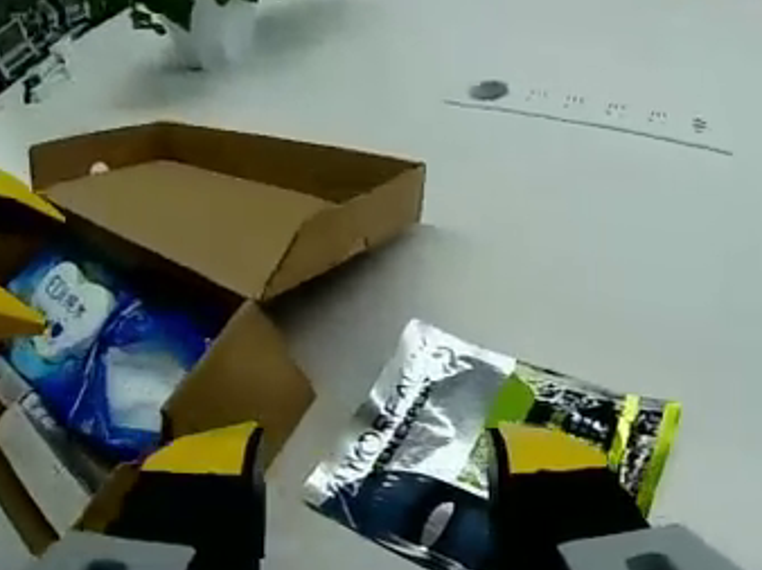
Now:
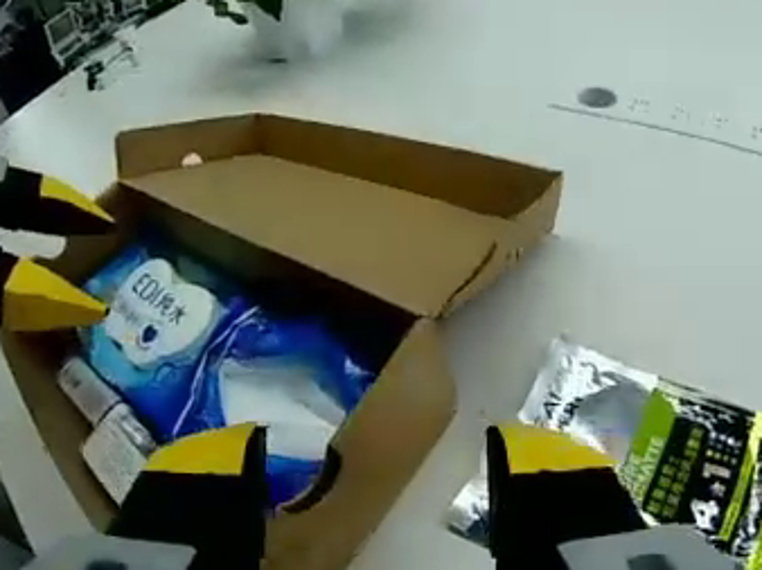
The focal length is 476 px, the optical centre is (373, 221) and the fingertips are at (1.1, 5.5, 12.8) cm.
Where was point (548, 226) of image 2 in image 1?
[414, 215]
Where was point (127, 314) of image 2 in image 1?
[41, 313]
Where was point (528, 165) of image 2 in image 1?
[391, 157]
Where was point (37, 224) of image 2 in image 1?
out of view
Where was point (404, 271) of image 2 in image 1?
[250, 261]
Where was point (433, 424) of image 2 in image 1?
[291, 406]
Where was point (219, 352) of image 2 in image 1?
[107, 341]
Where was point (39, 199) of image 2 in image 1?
out of view
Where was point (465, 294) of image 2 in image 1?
[285, 276]
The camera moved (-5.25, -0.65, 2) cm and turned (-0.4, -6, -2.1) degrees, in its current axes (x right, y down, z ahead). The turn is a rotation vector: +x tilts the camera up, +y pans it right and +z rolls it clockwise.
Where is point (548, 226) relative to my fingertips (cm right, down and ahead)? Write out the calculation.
Same point in image 1: (414, 215)
Lens distortion: too large to triangulate
Estimated depth ≈ 29.0 cm
Right of the camera ≈ 11.2 cm
Down from the camera ≈ 0.3 cm
From the fingertips = (right, down, depth) − fingertips = (11.2, 0.3, 29.0) − (1.1, 5.5, 12.8) = (10.1, -5.2, 16.2) cm
Between the fingers? no
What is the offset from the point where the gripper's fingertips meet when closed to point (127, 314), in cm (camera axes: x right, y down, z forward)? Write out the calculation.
Same point in image 1: (41, 313)
Lens distortion: too large to triangulate
Estimated depth ≈ 30.9 cm
Right of the camera ≈ -17.9 cm
Down from the camera ≈ 6.8 cm
From the fingertips = (right, down, depth) − fingertips = (-17.9, 6.8, 30.9) − (1.1, 5.5, 12.8) = (-19.0, 1.3, 18.1) cm
Between the fingers? no
